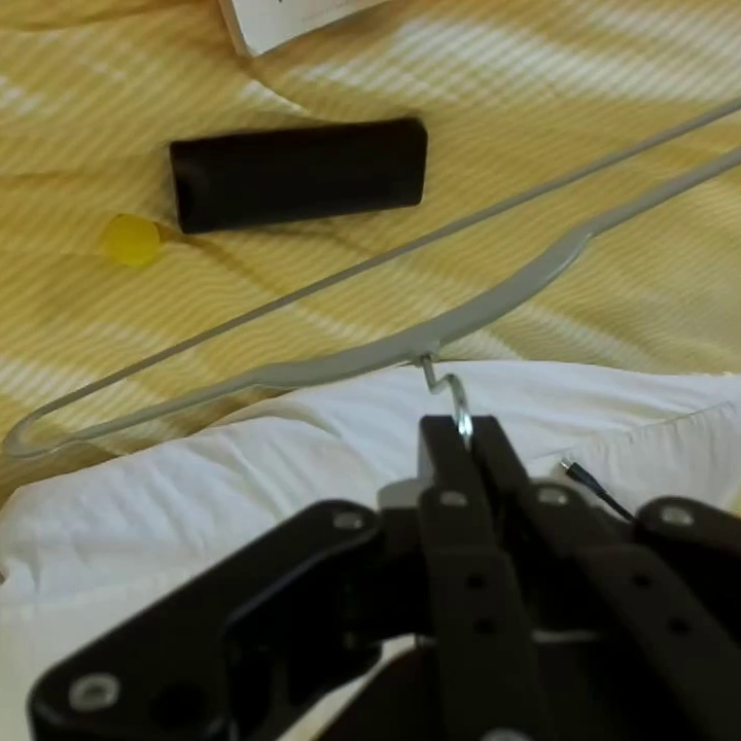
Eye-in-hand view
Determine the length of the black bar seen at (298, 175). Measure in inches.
About 6.1 inches.
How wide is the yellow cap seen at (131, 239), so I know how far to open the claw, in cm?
About 3.4 centimetres.
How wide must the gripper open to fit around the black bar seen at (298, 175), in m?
About 0.059 metres.
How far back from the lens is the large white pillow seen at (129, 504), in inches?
About 17.9 inches.
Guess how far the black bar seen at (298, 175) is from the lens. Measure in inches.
About 17.9 inches.
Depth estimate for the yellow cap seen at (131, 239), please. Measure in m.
About 0.461 metres.
